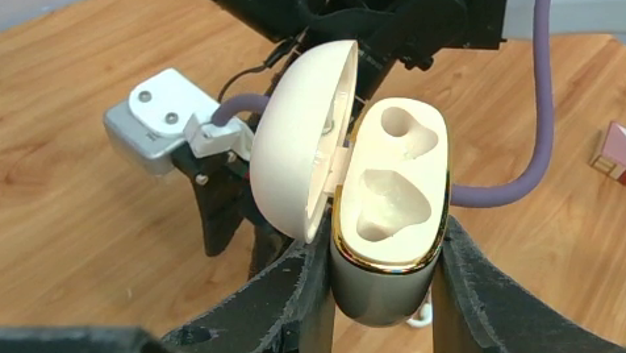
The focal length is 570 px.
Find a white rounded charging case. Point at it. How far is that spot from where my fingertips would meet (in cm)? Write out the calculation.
Where the fingertips would meet: at (386, 223), depth ≈ 14.9 cm
White rounded charging case: at (379, 170), depth ≈ 11.8 cm
Forward = object depth - fingertip depth = 11.8 - 14.9 = -3.1 cm
Right of the fingertips ≈ -0.1 cm
Down from the fingertips ≈ -1.5 cm
Straight-line distance = √(forward² + right² + down²) = √((-3.1)² + (-0.1)² + (-1.5)²) = 3.4 cm
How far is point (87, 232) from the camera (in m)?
0.438
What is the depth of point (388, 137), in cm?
12.7
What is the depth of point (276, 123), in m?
0.108
